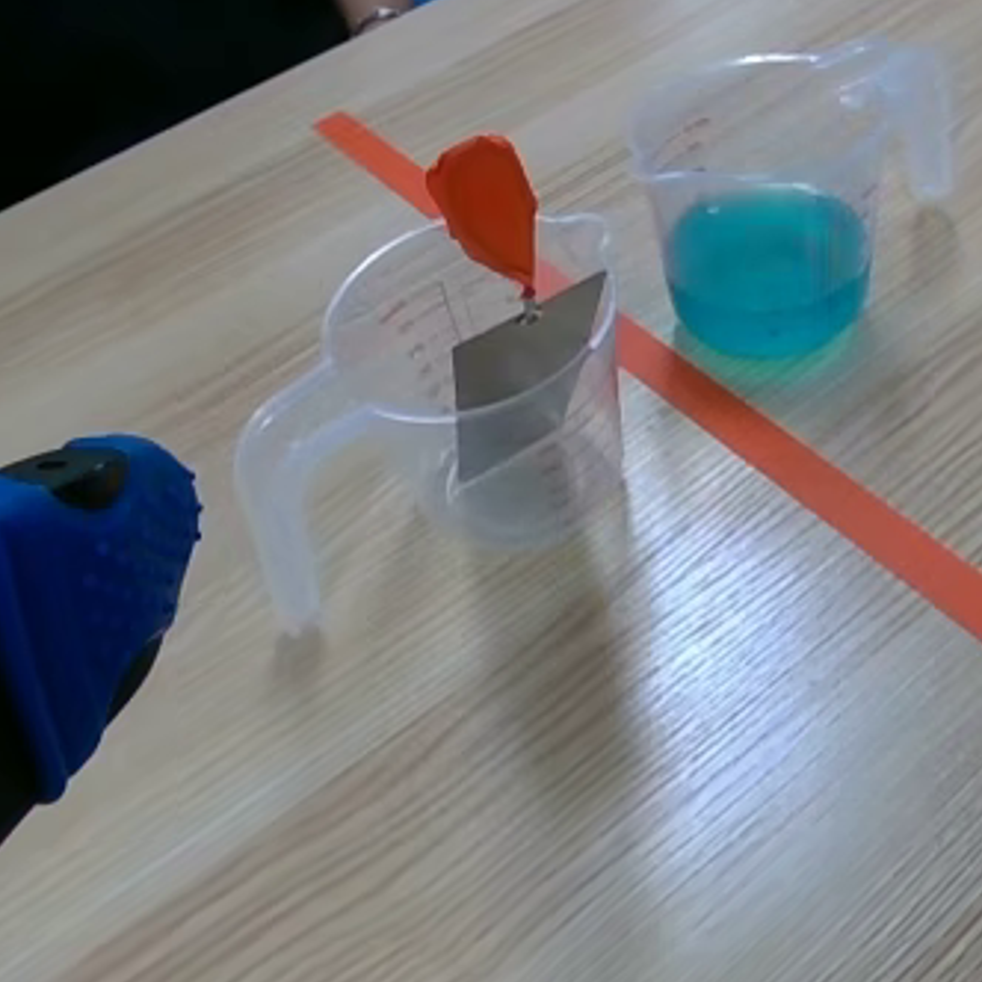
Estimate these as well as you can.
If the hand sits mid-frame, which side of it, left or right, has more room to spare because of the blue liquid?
Left.
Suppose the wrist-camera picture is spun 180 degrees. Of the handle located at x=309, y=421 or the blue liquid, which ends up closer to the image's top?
The handle.
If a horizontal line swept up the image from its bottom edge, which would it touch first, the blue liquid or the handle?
The handle.
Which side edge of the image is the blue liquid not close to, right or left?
Left.
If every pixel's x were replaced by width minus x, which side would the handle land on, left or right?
Right.
